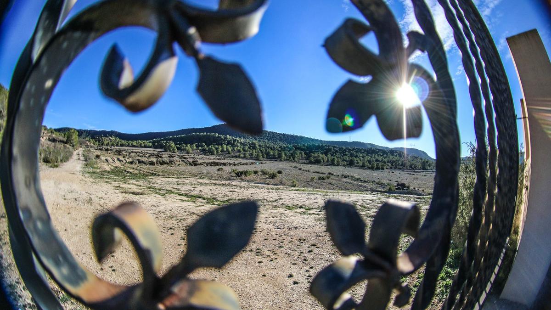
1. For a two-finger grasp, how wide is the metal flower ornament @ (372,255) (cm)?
About 8.3 centimetres across.
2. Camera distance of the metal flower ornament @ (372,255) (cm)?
22.4 centimetres or so.
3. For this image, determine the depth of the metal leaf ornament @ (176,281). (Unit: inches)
Roughly 8.3 inches from the viewpoint.
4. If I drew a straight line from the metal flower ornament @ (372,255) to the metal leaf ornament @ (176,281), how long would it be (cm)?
That's roughly 12.9 centimetres.
